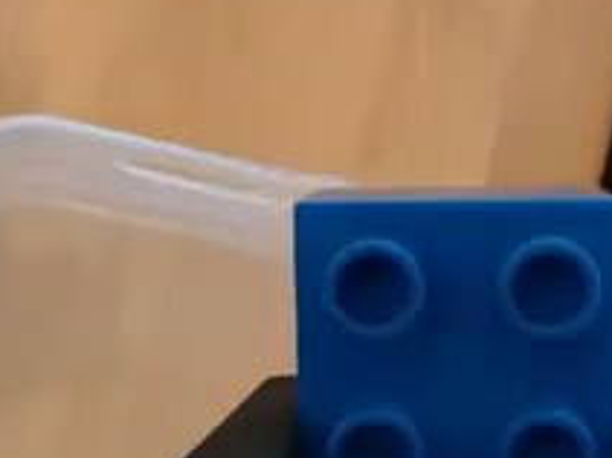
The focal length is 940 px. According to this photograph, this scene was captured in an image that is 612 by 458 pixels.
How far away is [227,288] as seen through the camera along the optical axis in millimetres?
285

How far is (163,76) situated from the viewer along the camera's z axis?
27.7 cm

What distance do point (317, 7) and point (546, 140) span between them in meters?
0.10

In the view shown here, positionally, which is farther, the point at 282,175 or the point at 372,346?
the point at 282,175

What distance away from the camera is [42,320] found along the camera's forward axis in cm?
26.3

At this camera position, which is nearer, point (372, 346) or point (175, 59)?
point (372, 346)

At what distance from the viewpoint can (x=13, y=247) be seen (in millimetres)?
260

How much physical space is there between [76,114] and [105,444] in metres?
0.09

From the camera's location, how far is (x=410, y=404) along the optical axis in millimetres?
89

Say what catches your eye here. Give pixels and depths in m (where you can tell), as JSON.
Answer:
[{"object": "clear bin", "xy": [44, 357]}, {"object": "blue block", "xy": [465, 427], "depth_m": 0.088}]

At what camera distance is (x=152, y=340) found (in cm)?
27.6

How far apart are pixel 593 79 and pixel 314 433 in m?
0.28

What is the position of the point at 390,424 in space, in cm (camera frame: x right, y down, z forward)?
(0.8, 1.8, 8.7)

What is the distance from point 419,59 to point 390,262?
23.2 cm

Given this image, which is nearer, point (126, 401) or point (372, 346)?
point (372, 346)

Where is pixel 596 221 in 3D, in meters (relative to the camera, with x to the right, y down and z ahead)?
(0.028, -0.001, 0.088)

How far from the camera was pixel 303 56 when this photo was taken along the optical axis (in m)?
0.29

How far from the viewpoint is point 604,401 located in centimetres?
8.8
